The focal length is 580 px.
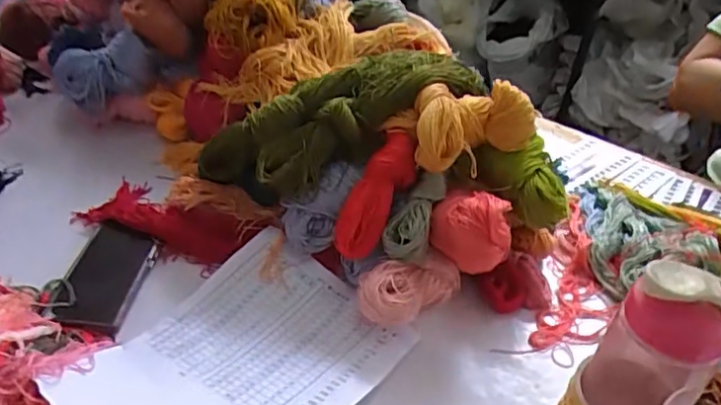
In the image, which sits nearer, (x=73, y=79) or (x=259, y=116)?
(x=259, y=116)

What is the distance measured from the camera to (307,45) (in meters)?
0.769

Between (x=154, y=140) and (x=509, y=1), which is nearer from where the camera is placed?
(x=154, y=140)

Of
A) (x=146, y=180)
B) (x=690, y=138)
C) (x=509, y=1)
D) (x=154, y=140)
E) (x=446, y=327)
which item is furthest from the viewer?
(x=509, y=1)

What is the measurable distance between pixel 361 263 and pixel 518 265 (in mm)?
164

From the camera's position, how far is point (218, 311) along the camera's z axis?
22.36 inches

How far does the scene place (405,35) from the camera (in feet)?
2.738

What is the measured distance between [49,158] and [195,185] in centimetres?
26.0

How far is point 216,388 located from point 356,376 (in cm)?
12.0

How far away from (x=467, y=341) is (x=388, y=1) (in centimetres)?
53.7

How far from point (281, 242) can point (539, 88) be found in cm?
182.4

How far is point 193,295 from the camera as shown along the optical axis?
23.05 inches

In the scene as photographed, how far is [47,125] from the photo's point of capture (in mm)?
847

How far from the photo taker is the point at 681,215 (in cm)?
69.6

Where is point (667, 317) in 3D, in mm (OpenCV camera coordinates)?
(188, 71, 354)

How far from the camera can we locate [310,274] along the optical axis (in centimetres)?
60.3

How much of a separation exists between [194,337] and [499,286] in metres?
0.306

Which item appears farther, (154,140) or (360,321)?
(154,140)

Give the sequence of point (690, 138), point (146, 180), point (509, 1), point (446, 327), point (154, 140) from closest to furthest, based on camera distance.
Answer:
point (446, 327)
point (146, 180)
point (154, 140)
point (690, 138)
point (509, 1)

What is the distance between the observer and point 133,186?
732 millimetres

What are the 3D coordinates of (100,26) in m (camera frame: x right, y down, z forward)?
(-0.405, -0.275, 0.897)

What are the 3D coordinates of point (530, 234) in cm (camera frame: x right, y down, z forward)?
(18.6, 3.5, 62.9)

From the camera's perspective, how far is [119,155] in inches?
31.24
